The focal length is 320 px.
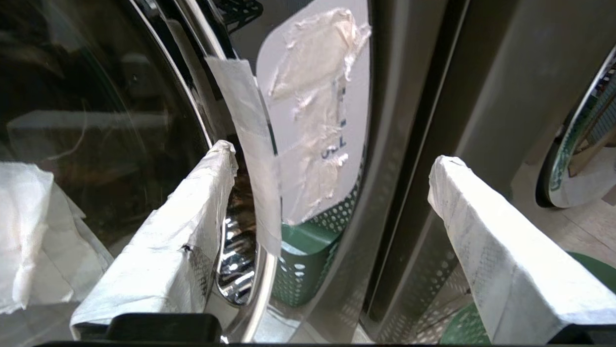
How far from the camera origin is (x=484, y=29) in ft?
0.617

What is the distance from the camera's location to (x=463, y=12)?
0.182m

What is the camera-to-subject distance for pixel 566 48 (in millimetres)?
209

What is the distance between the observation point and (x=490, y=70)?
20.5cm

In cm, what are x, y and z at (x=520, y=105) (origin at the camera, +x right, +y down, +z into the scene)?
(15.6, -5.0, 23.5)

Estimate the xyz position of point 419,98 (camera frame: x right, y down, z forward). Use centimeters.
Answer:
(7.7, -5.2, 22.1)

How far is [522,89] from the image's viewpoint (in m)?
0.224

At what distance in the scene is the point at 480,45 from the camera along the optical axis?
19.4 cm

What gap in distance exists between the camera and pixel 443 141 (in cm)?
24.6

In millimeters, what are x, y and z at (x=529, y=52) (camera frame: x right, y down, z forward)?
(139, -76, 202)

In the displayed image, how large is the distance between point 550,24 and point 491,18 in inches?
1.61

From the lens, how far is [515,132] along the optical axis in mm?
257

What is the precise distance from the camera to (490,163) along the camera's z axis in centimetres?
27.6
